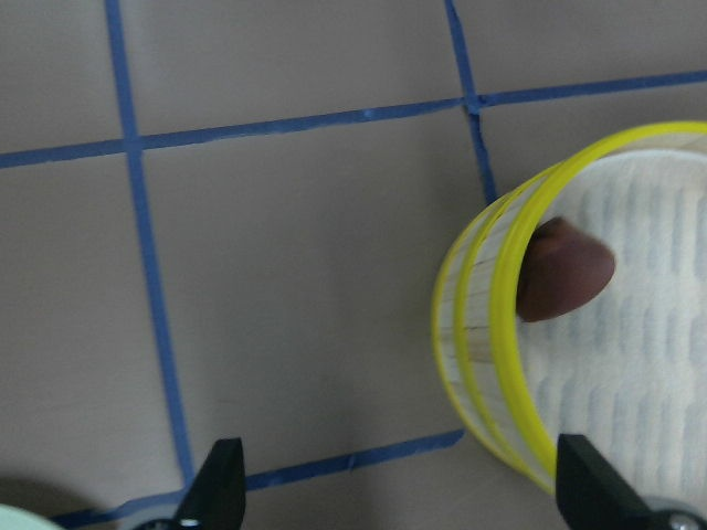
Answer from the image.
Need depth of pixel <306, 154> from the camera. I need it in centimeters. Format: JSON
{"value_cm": 36.7}
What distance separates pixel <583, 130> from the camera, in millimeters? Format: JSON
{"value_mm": 392}
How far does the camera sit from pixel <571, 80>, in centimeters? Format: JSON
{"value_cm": 39.6}
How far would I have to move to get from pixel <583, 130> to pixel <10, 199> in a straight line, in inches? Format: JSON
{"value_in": 16.3}
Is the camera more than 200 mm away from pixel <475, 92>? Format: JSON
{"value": true}
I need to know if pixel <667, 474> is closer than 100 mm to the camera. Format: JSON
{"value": false}
